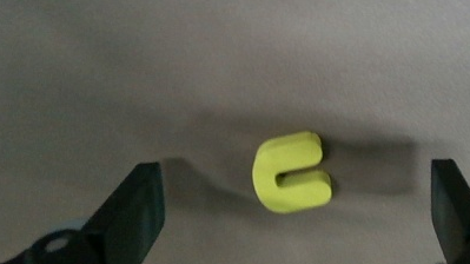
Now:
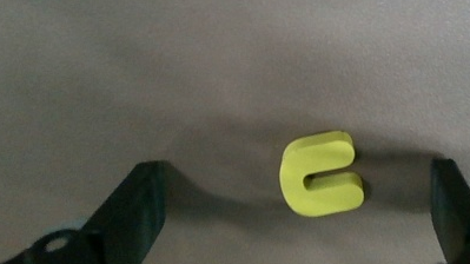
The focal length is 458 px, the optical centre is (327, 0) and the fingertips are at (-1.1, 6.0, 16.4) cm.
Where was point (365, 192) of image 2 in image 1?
[333, 190]
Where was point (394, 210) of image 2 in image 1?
[361, 205]
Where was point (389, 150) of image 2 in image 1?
[356, 147]
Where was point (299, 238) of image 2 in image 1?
[278, 227]
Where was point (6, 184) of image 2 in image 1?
[1, 176]
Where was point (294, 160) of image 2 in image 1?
[266, 159]
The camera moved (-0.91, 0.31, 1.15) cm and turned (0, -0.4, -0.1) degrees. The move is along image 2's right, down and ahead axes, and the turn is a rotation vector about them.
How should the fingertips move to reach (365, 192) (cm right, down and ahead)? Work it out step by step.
Same point in image 1: (333, 190)
Lens distortion: small
Corrected for the turn = (333, 190) rotated by (0, 0.4, 0.1) degrees = (336, 190)
Disparity in x = 336 − 365 = -29 px
Pixels from centre = 336 − 327 = 9 px
Depth = (focal length × move right − pixels from centre × move ahead) / disparity = (458 × (-0.91) − 9 × 1.15) / (-29) = (-416.78 − 10.35) / (-29) = -427.13 / (-29) = 14.7 cm
Right of the camera = (x − centre x) × depth / focal length = (365 − 327) × 14.7 / 458 = 1.2 cm
Down from the camera = (y − centre y) × depth / focal length = (192 − 0) × 14.7 / 458 = 6.2 cm
From the fingertips = (right, down, depth) − fingertips = (1.2, 6.2, 14.7) − (-1.1, 6.0, 16.4) = (2.3, 0.2, -1.7) cm
Would the fingertips close on that exact spot? maybe
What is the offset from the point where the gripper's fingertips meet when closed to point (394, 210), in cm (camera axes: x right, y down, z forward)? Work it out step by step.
Same point in image 1: (361, 205)
Lens distortion: small
Corrected for the turn = (361, 205) rotated by (0, 0.4, 0.1) degrees = (364, 205)
Disparity in x = 364 − 394 = -30 px
Pixels from centre = 364 − 327 = 37 px
Depth = (focal length × move right − pixels from centre × move ahead) / disparity = (458 × (-0.91) − 37 × 1.15) / (-30) = (-416.78 − 42.55) / (-30) = -459.33 / (-30) = 15.3 cm
Right of the camera = (x − centre x) × depth / focal length = (394 − 327) × 15.3 / 458 = 2.2 cm
Down from the camera = (y − centre y) × depth / focal length = (210 − 0) × 15.3 / 458 = 7.0 cm
From the fingertips = (right, down, depth) − fingertips = (2.2, 7.0, 15.3) − (-1.1, 6.0, 16.4) = (3.3, 1.0, -1.1) cm
Would the fingertips close on that exact spot? maybe
